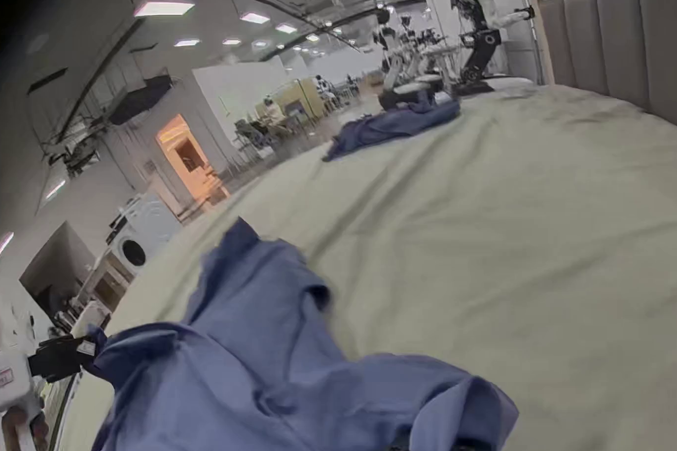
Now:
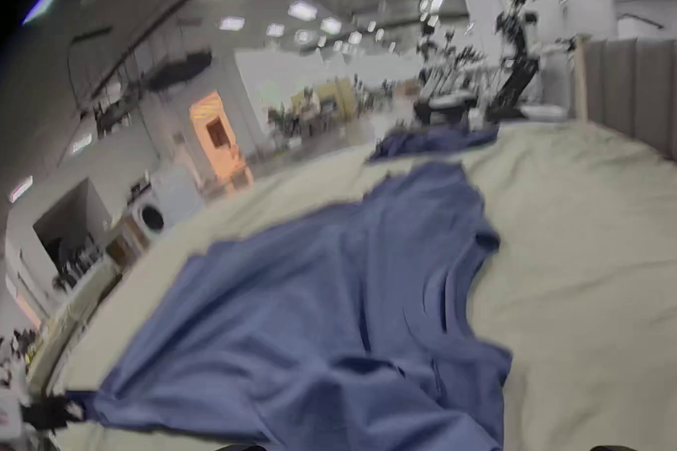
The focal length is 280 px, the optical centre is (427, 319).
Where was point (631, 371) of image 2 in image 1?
[644, 375]
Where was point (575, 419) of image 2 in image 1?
out of view
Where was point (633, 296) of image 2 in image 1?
[636, 272]
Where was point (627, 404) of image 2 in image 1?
[642, 420]
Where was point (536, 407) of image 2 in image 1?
[524, 440]
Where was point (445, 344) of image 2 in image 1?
moved
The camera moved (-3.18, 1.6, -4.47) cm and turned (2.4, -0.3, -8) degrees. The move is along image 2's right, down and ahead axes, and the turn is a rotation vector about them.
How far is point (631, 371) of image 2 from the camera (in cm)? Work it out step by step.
Same point in image 1: (644, 375)
Lens distortion: too large to triangulate
Depth by eye ~ 17.2 cm
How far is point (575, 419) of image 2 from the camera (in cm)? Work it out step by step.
Same point in image 1: out of view, so can't triangulate
Depth by eye ~ 16.1 cm
